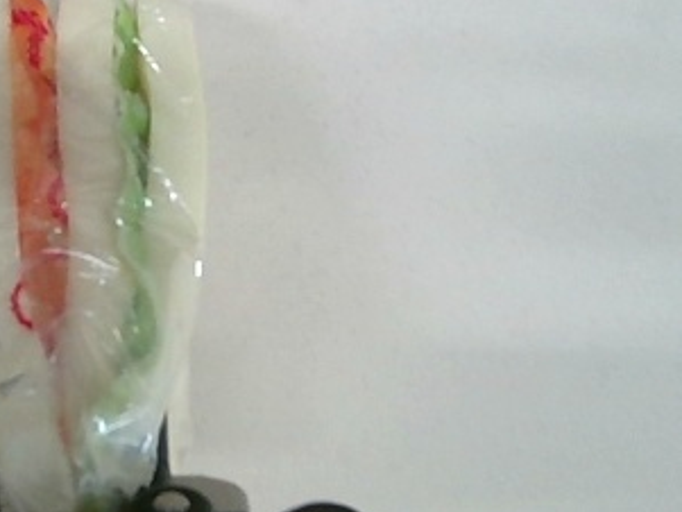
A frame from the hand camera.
Is the gap between the camera and the point at (436, 368) smaller than 20 in?
A) Yes B) No
A
Q: distance between the point at (57, 166) and the point at (606, 316)?
A) 10.8 in B) 6.7 in
B
How far away does the point at (640, 159) sit from the point where this was shot?
A) 5.2 in B) 9.9 in
B
How distant is the point at (239, 397) from the point at (372, 259)?
A) 4.1 in B) 2.1 in
B
